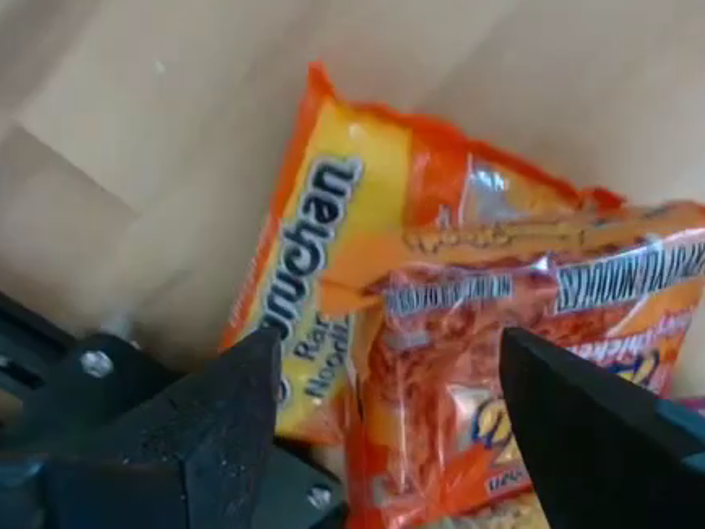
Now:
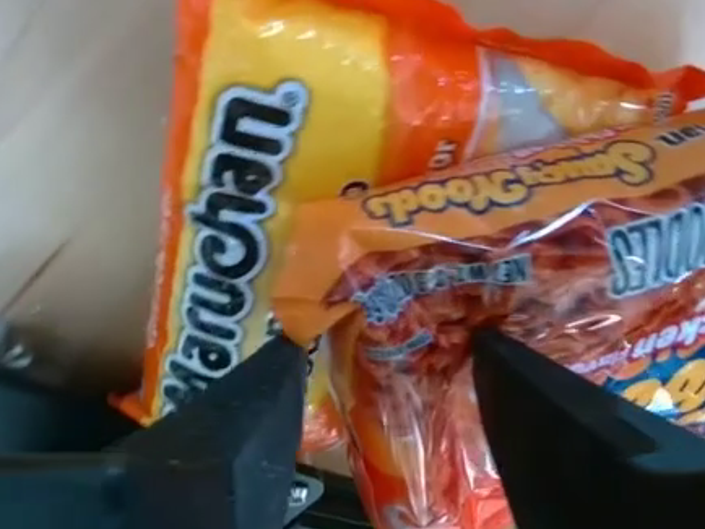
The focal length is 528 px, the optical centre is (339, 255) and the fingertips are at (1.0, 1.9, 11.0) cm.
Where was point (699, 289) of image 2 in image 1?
[608, 319]
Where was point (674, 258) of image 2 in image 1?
[595, 292]
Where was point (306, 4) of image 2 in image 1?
[369, 117]
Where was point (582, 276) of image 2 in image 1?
[541, 295]
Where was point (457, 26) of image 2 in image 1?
[456, 139]
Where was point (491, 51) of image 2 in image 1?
[476, 156]
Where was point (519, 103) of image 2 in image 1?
[488, 192]
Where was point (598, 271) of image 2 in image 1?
[551, 294]
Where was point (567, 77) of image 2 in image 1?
[521, 180]
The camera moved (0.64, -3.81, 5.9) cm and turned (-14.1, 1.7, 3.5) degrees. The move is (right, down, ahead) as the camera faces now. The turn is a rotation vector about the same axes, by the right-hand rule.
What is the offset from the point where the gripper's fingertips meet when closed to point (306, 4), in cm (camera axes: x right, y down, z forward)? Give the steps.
In image 1: (369, 117)
Lens distortion: small, but the parallax is too slight for a reliable depth
Depth by eye ≈ 9.1 cm
Right of the camera = (x − centre x) × depth ÷ focal length = (306 − 339) × 9.1 ÷ 528 = -0.6 cm
Down from the camera = (y − centre y) × depth ÷ focal length = (4 − 255) × 9.1 ÷ 528 = -4.3 cm
From the fingertips = (right, down, depth) − fingertips = (-0.6, -4.3, 9.1) − (1.0, 1.9, 11.0) = (-1.6, -6.2, -1.9) cm
Between the fingers? no
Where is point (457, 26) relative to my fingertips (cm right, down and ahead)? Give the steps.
In image 1: (456, 139)
Lens distortion: small
Corrected for the turn = (456, 139) rotated by (14.1, -1.7, -3.5) degrees = (438, -14)
Disparity in y = -14 − 26 = -40 px
Pixels from centre = -14 − 255 = -269 px
Depth = (focal length × move down − pixels from centre × move ahead) ÷ disparity = (528 × (-3.81) − (-269) × 5.9) ÷ (-40) = (-2011.68 − (-1587.1)) ÷ (-40) = -424.58 ÷ (-40) = 10.6 cm
Right of the camera = (x − centre x) × depth ÷ focal length = (457 − 339) × 10.6 ÷ 528 = 2.4 cm
Down from the camera = (y − centre y) × depth ÷ focal length = (26 − 255) × 10.6 ÷ 528 = -4.6 cm
From the fingertips = (right, down, depth) − fingertips = (2.4, -4.6, 10.6) − (1.0, 1.9, 11.0) = (1.4, -6.5, -0.4) cm
Between the fingers? no
